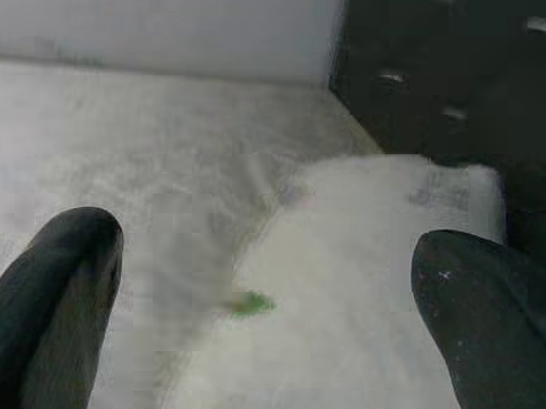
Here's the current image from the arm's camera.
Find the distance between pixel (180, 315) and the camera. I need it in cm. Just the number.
63.9
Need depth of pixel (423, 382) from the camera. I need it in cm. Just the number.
40.8
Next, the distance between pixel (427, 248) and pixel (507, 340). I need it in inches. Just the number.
1.2
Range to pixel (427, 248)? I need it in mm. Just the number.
102
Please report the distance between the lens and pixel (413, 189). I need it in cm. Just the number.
67.1
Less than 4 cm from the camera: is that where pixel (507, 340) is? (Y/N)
N
